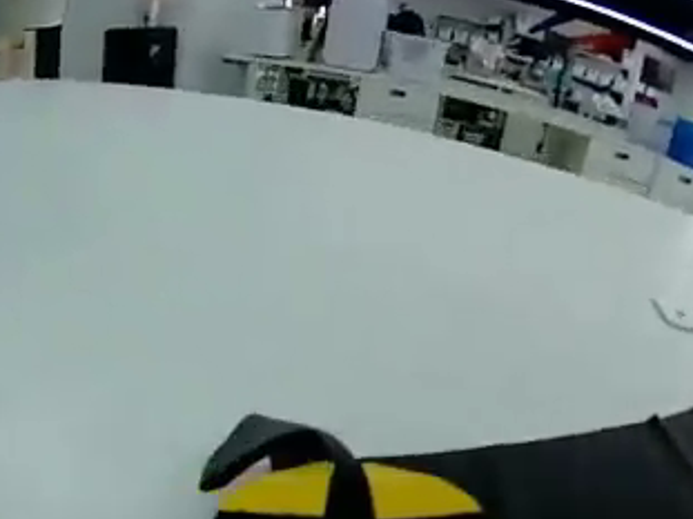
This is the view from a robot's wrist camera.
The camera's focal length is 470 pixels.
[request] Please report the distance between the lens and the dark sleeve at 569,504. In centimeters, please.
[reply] The dark sleeve at 569,504 sits about 19.6cm away.
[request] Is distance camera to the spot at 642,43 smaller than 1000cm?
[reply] yes
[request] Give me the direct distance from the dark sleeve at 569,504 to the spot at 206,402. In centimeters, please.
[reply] The distance is about 20.5cm.
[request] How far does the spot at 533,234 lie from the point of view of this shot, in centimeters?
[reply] Its depth is about 54.5cm.
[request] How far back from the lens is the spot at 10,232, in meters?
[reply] Maybe 0.380m.
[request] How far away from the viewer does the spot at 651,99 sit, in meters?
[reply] The depth is 4.064m.
